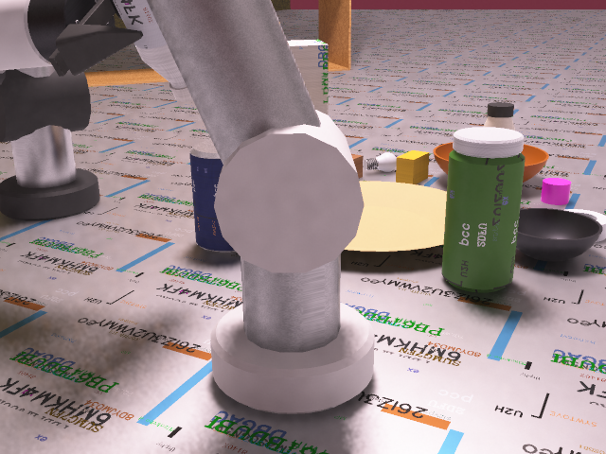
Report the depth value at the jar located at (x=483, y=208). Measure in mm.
602 millimetres.

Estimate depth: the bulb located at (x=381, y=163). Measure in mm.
1003 millimetres.

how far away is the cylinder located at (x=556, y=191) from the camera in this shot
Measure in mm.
862 millimetres.

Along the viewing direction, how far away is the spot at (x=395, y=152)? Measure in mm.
1128 millimetres.

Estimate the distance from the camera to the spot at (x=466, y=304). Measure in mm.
615 millimetres.

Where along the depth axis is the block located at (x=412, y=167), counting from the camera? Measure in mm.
944 millimetres.

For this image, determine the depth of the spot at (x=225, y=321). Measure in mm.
515 millimetres.

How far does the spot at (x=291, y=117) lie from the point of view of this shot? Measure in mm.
422 millimetres.

